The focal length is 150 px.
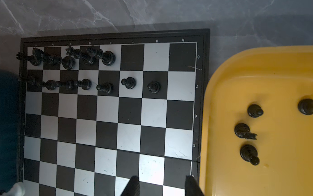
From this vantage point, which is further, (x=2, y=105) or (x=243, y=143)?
(x=2, y=105)

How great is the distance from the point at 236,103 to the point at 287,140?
0.072 metres

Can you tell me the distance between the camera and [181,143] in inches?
7.83

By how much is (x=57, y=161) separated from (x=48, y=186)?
0.146ft

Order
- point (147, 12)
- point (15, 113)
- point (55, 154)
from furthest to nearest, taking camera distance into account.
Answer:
point (15, 113) > point (55, 154) > point (147, 12)

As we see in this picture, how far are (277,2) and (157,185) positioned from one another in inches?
10.66

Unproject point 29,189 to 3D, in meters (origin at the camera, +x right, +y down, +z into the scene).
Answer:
(-0.217, 0.147, 0.270)

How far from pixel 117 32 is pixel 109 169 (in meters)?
0.197

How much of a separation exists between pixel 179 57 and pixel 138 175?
16.1cm

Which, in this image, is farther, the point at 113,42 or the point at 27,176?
the point at 27,176

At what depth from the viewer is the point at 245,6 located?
0.642 ft

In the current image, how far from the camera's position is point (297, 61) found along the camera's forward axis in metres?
0.146

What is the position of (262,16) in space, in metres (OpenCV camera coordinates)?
(0.137, -0.098, 0.190)

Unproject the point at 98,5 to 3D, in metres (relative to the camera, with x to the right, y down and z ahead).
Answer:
(-0.095, -0.144, 0.255)

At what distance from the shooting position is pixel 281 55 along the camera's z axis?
0.449 ft

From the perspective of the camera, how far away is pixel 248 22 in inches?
7.67

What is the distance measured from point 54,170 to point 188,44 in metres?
0.277

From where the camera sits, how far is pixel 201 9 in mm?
211

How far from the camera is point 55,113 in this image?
25.3 centimetres

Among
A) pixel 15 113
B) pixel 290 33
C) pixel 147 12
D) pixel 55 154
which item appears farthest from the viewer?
pixel 15 113

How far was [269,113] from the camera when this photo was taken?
0.609 ft

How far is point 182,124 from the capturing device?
0.198 metres

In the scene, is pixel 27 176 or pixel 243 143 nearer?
pixel 243 143
